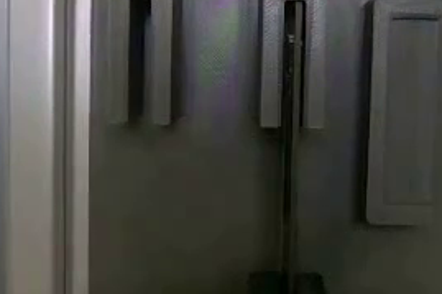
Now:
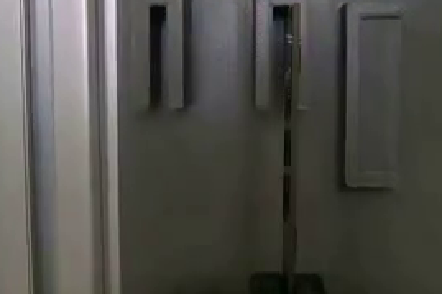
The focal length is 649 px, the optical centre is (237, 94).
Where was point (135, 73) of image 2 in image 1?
[110, 77]
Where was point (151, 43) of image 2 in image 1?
[132, 41]
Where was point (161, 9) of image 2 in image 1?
[146, 0]
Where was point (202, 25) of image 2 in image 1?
[196, 21]
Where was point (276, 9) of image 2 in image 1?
[288, 3]
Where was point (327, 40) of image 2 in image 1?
[347, 43]
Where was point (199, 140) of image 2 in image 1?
[188, 161]
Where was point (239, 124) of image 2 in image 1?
[237, 143]
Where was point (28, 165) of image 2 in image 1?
out of view
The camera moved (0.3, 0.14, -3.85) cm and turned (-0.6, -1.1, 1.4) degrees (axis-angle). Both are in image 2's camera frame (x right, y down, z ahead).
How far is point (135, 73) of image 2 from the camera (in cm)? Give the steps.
In image 1: (110, 77)
Lens distortion: small
Without the rotation = (110, 77) rotated by (0.6, 1.1, -1.4) degrees = (122, 73)
Disparity in x = 122 - 135 = -13 px
Pixels from centre = 122 - 237 = -115 px
Depth = (focal length * move right - pixels from centre * move ahead) / disparity = (649 * 0.3 - (-115) * (-3.85)) / (-13) = (194.7 - 442.75) / (-13) = -248.05 / (-13) = 19.1 cm
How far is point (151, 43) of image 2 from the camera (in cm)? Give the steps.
In image 1: (132, 41)
Lens distortion: small
Without the rotation = (132, 41) rotated by (0.6, 1.1, -1.4) degrees = (143, 37)
Disparity in x = 143 - 151 = -8 px, too small to triangulate
Depth: about 19.1 cm
